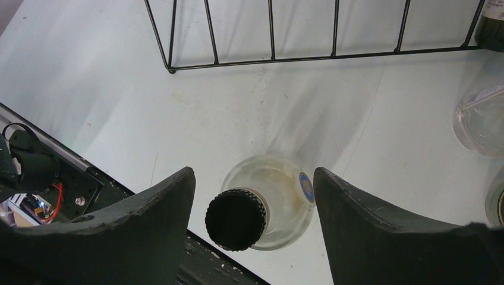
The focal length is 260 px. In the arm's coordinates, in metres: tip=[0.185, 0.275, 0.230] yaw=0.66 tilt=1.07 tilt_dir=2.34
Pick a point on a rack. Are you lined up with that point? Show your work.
Rack: at (464, 47)
Spot straight below the gripper: (284, 181)
Error right in the picture ≈ 0.249 m
Error up in the picture ≈ 0.179 m
Picture right, in the arm's axes = (cos(yaw), sin(yaw)) = (cos(0.66), sin(0.66)) = (0.790, 0.613)
Picture up, in the arm's axes = (-sin(yaw), cos(yaw)) = (-0.613, 0.790)
Move = error right × picture right + error up × picture up = 0.249 × (0.790, 0.613) + 0.179 × (-0.613, 0.790) = (0.087, 0.294) m
New position = tip + move = (0.185, 0.275) + (0.087, 0.294) = (0.272, 0.569) m
Length of the move = √(0.087² + 0.294²) = 0.307 m
Lined up (within 0.02 m)? 0.307 ≥ 0.02, so no
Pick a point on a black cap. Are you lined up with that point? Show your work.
Black cap: at (235, 219)
Spot straight below the gripper: (284, 181)
Error right in the picture ≈ -0.002 m
Error up in the picture ≈ -0.022 m
Picture right, in the arm's axes = (cos(yaw), sin(yaw)) = (cos(0.66), sin(0.66)) = (0.790, 0.613)
Picture up, in the arm's axes = (-sin(yaw), cos(yaw)) = (-0.613, 0.790)
Move = error right × picture right + error up × picture up = -0.002 × (0.790, 0.613) + (-0.022) × (-0.613, 0.790) = (0.012, -0.019) m
New position = tip + move = (0.185, 0.275) + (0.012, -0.019) = (0.197, 0.256) m
Length of the move = √(0.012² + (-0.019)²) = 0.022 m
Lined up (within 0.02 m)? 0.022 ≥ 0.02, so no
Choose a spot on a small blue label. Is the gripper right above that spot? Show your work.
Small blue label: at (303, 178)
Spot straight below the gripper: (284, 181)
Error right in the picture ≈ 0.028 m
Error up in the picture ≈ 0.000 m
Picture right, in the arm's axes = (cos(yaw), sin(yaw)) = (cos(0.66), sin(0.66)) = (0.790, 0.613)
Picture up, in the arm's axes = (-sin(yaw), cos(yaw)) = (-0.613, 0.790)
Move = error right × picture right + error up × picture up = 0.028 × (0.790, 0.613) + 0.000 × (-0.613, 0.790) = (0.022, 0.017) m
New position = tip + move = (0.185, 0.275) + (0.022, 0.017) = (0.207, 0.292) m
Length of the move = √(0.022² + 0.017²) = 0.028 m
Lined up (within 0.02 m)? 0.028 ≥ 0.02, so no
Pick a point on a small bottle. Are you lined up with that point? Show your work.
Small bottle: at (260, 212)
Spot straight below the gripper: (284, 181)
Error right in the picture ≈ 0.009 m, ignoring height (the point only appears left of the landing spot because of the viewpoint)
Error up in the picture ≈ -0.020 m
Picture right, in the arm's axes = (cos(yaw), sin(yaw)) = (cos(0.66), sin(0.66)) = (0.790, 0.613)
Picture up, in the arm's axes = (-sin(yaw), cos(yaw)) = (-0.613, 0.790)
Move = error right × picture right + error up × picture up = 0.009 × (0.790, 0.613) + (-0.020) × (-0.613, 0.790) = (0.019, -0.010) m
New position = tip + move = (0.185, 0.275) + (0.019, -0.010) = (0.204, 0.265) m
Length of the move = √(0.019² + (-0.010)²) = 0.021 m
Lined up (within 0.02 m)? 0.021 ≥ 0.02, so no
